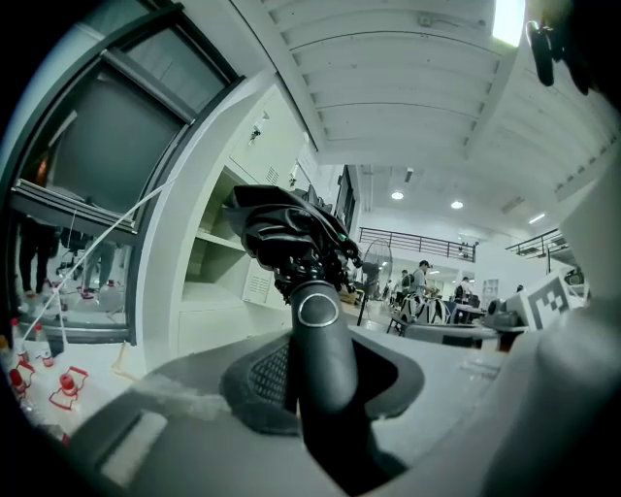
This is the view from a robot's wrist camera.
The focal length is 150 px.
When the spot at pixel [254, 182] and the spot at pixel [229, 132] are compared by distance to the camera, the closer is the spot at pixel [229, 132].
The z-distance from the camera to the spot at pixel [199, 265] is 26.4 inches.
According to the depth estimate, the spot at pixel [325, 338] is 3.1 inches from the camera.
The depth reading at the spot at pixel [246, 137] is 16.4 inches.
